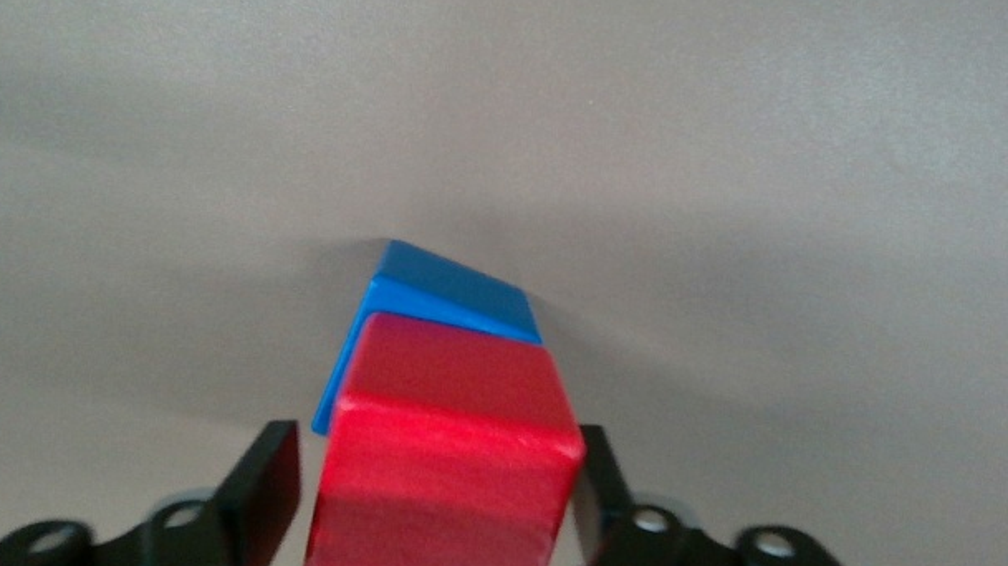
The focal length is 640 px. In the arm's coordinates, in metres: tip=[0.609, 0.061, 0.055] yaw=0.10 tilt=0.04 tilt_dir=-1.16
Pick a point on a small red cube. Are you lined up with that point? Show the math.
Small red cube: pixel (441, 482)
Spot straight below the gripper: (440, 454)
Offset right in the picture ≈ 0.002 m
Offset up in the picture ≈ 0.014 m, after correcting for the viewing angle (in raw pixels, the point is below the landing spot)
Picture right, in the arm's axes = (cos(yaw), sin(yaw)) = (cos(0.10), sin(0.10)) = (0.995, 0.100)
Picture up, in the arm's axes = (-sin(yaw), cos(yaw)) = (-0.100, 0.995)
Move = offset right · picture right + offset up · picture up = 0.002 · (0.995, 0.100) + 0.014 · (-0.100, 0.995) = (0.001, 0.014) m
Goal = tip + move = (0.609, 0.061) + (0.001, 0.014) = (0.610, 0.075) m
Distance to move = √(0.001² + 0.014²) = 0.014 m
Lined up (within 0.02 m)? 0.014 < 0.02, so yes
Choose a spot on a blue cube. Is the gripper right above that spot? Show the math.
Blue cube: pixel (444, 303)
Spot straight below the gripper: (440, 454)
Offset right in the picture ≈ 0.002 m
Offset up in the picture ≈ 0.035 m
Picture right, in the arm's axes = (cos(yaw), sin(yaw)) = (cos(0.10), sin(0.10)) = (0.995, 0.100)
Picture up, in the arm's axes = (-sin(yaw), cos(yaw)) = (-0.100, 0.995)
Move = offset right · picture right + offset up · picture up = 0.002 · (0.995, 0.100) + 0.035 · (-0.100, 0.995) = (-0.002, 0.035) m
Goal = tip + move = (0.609, 0.061) + (-0.002, 0.035) = (0.607, 0.096) m
Distance to move = √((-0.002)² + 0.035²) = 0.035 m
Lined up (within 0.02 m)? 0.035 ≥ 0.02, so no
